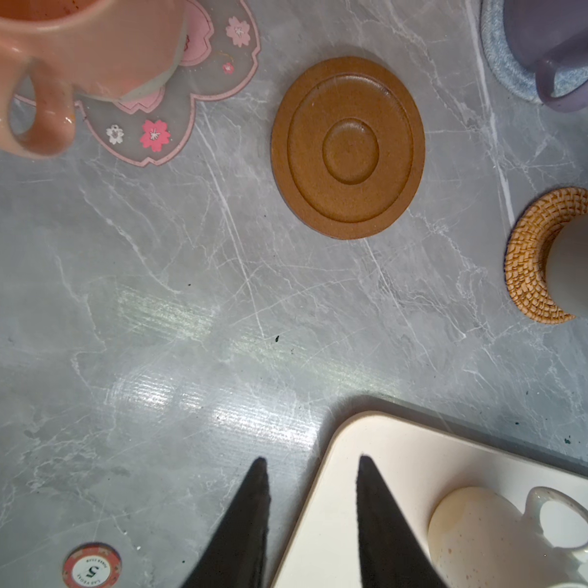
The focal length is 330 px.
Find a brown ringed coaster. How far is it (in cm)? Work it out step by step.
Pixel: (349, 141)
Endpoints: (271, 147), (425, 147)
Span in pixels = 425 - 271 = 154 px
Physical span: about 10.8 cm
Depth = focal length * physical span / span in pixels = 330 * 10.8 / 154 = 23.1 cm
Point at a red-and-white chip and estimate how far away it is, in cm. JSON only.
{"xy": [94, 562], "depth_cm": 25.0}
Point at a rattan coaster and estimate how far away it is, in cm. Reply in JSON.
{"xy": [565, 203], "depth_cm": 27.1}
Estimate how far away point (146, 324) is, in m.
0.229
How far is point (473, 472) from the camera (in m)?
0.304
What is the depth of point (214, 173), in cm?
22.0
